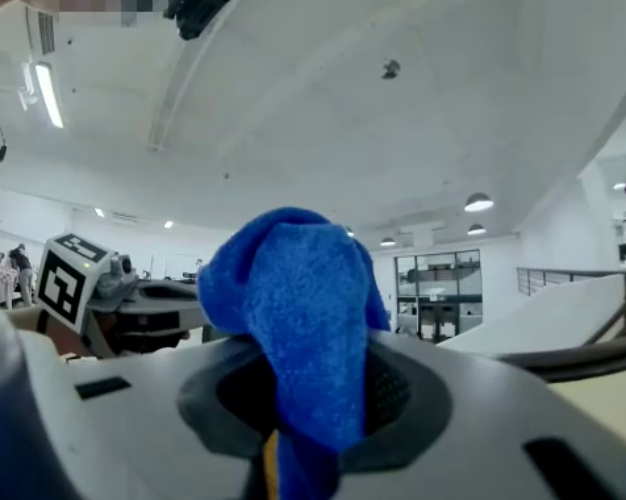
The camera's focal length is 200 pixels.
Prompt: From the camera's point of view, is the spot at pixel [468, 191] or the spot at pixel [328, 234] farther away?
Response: The spot at pixel [468, 191]

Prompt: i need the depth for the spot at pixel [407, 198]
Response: 4.49 m

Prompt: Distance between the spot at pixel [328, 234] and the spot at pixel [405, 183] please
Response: 4.56 m

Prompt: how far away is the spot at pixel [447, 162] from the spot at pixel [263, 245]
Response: 4.20 m

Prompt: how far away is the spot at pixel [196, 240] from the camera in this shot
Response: 4.83 m

